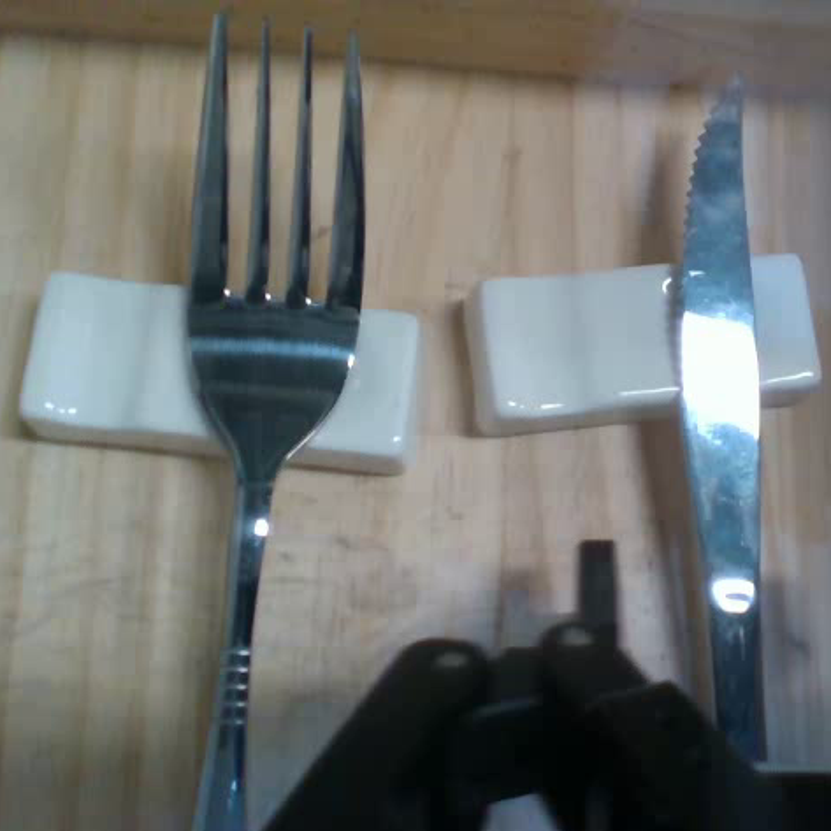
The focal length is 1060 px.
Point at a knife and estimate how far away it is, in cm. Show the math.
Pixel: (721, 424)
Endpoints: (683, 425), (760, 421)
Apparent span = √((760 - 683)² + (425 - 421)²) = 77 px
Physical span ≈ 1.7 cm
Depth = focal length × physical span / apparent span = 1060 × 1.7 / 77 = 23.4 cm
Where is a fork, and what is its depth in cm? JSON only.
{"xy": [262, 378], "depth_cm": 20.8}
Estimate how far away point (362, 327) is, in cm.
21.9
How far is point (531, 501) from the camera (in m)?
0.231
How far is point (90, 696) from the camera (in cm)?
20.8
